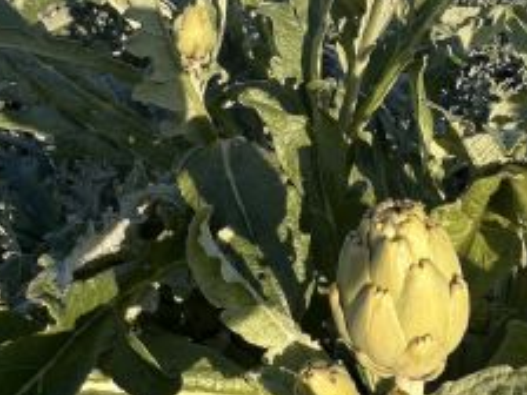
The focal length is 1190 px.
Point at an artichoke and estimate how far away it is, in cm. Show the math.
Position in the image: (401, 292)
Edge pixels: (391, 201), (410, 382)
Size in pixels = √((410 - 391)² + (382 - 201)²) = 182 px
True size ≈ 9.5 cm
Depth = focal length × true size / size in pixels = 1190 × 9.5 / 182 = 62.1 cm
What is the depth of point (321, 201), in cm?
67.1
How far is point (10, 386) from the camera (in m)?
0.633
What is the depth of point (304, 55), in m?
0.677
